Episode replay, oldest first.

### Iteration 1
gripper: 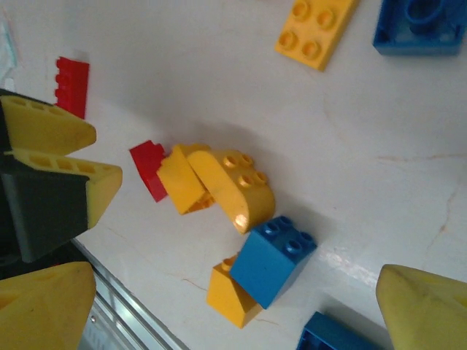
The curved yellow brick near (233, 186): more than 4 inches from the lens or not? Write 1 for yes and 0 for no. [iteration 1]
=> 1

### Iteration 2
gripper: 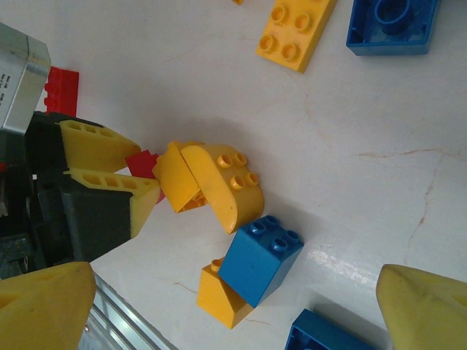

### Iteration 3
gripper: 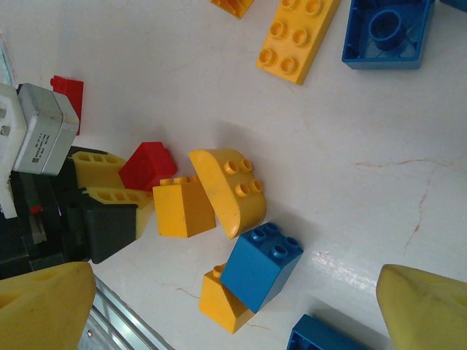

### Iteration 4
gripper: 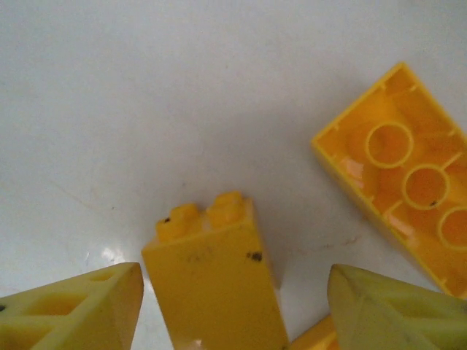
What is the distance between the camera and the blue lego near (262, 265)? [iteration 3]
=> Approx. 6.5 inches
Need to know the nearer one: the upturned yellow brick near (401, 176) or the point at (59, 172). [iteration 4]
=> The upturned yellow brick near (401, 176)
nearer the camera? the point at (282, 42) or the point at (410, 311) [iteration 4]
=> The point at (410, 311)
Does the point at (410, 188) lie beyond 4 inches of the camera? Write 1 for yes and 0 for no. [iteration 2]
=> 1
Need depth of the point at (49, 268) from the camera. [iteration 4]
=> Approx. 4.5 inches
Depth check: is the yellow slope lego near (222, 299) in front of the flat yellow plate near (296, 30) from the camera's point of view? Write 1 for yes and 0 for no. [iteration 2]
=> 0
